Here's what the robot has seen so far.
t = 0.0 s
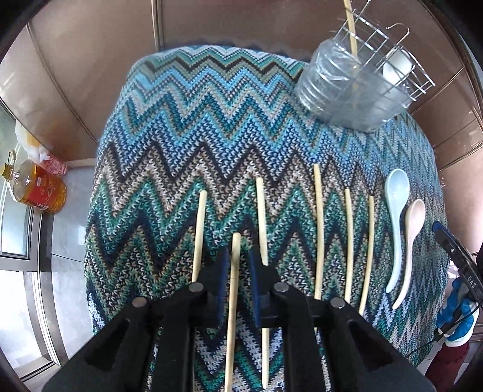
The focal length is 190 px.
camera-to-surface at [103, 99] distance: 11 inches.
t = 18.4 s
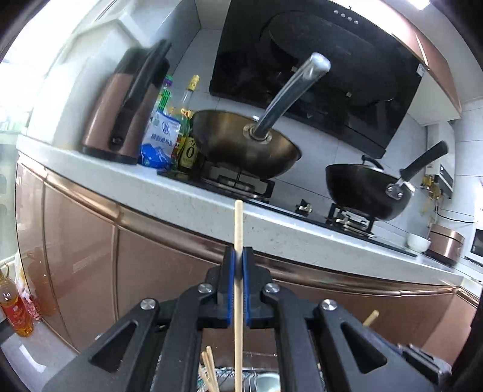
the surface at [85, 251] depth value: 10 inches.
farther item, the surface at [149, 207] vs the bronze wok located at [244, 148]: The bronze wok located at [244, 148].
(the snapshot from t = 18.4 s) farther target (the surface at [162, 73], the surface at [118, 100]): The surface at [162, 73].
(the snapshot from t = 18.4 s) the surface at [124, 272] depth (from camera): 10 inches.
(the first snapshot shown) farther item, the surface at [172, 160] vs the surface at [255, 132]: The surface at [255, 132].
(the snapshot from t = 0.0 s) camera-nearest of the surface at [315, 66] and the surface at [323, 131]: The surface at [315, 66].
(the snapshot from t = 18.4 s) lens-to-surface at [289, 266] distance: 9 inches.
